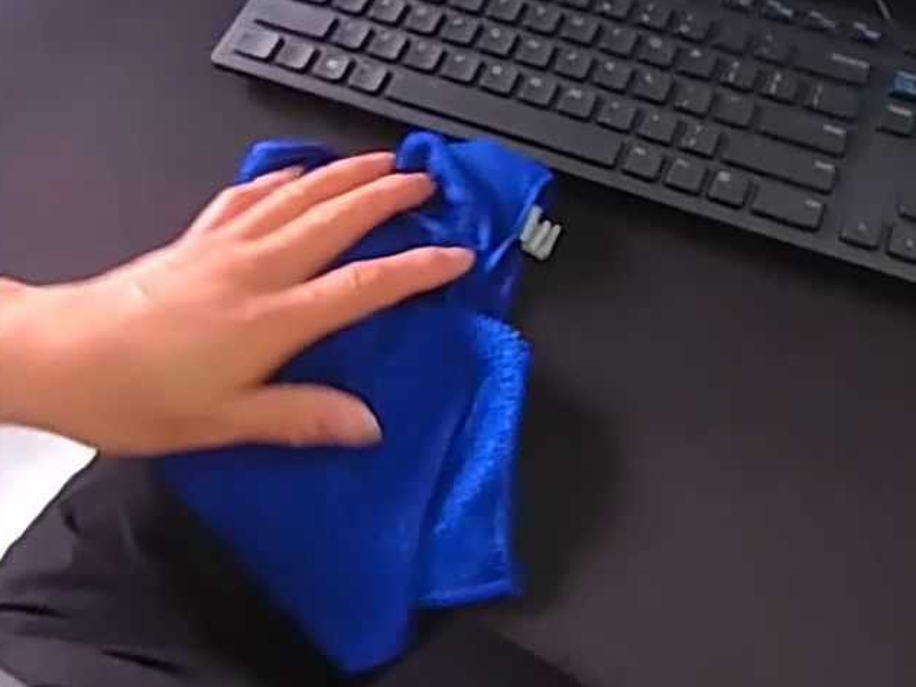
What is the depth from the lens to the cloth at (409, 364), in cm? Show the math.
Edge pixels: (549, 169), (248, 572)
Actual size across the view ≈ 19.7 cm
Size in the image = √((549 - 248)² + (572 - 169)²) = 503 px
Focal length ≈ 1030 px
Distance = focal length · actual size / size in the image = 1030 · 19.7 / 503 = 40.3 cm
